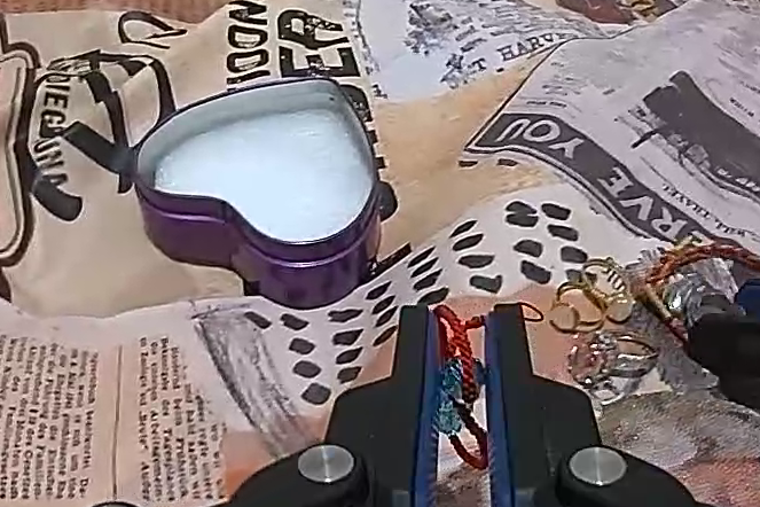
the purple heart-shaped box grip opening: 94 mm
the purple heart-shaped box depth value: 269 mm
